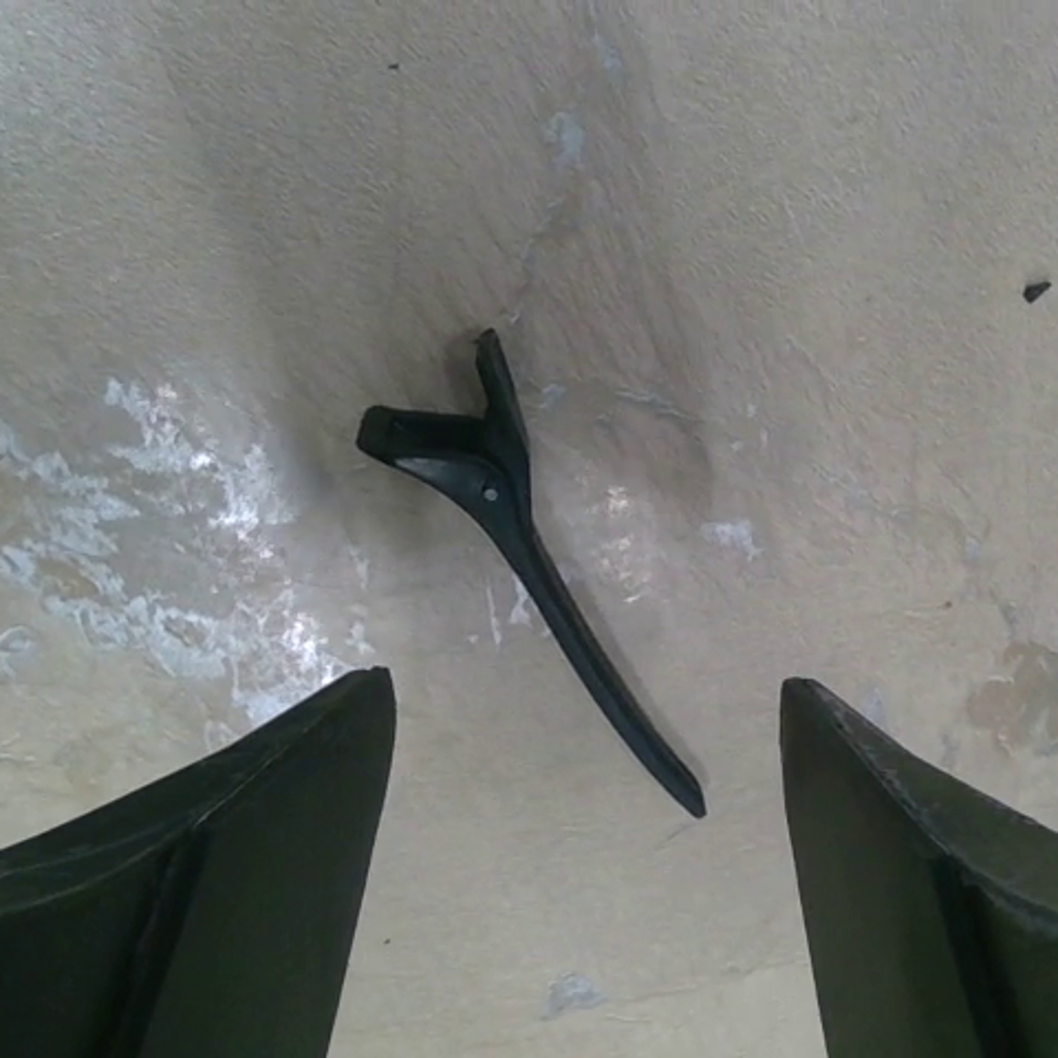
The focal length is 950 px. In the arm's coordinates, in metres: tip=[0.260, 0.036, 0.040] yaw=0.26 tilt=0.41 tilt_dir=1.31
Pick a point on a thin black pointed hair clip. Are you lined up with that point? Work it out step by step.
Thin black pointed hair clip: pixel (459, 452)
Spot straight below the gripper: (556, 600)
Offset right in the picture ~ -0.015 m
Offset up in the picture ~ 0.030 m
Picture right, in the arm's axes = (cos(yaw), sin(yaw)) = (cos(0.26), sin(0.26)) = (0.966, 0.257)
Picture up, in the arm's axes = (-sin(yaw), cos(yaw)) = (-0.257, 0.966)
Move = offset right * picture right + offset up * picture up = -0.015 * (0.966, 0.257) + 0.030 * (-0.257, 0.966) = (-0.022, 0.025) m
Target = tip + move = (0.260, 0.036) + (-0.022, 0.025) = (0.238, 0.061) m
Length of the move = sqrt((-0.022)**2 + 0.025**2) = 0.033 m
Lined up (within 0.02 m)? 0.033 >= 0.02, so no
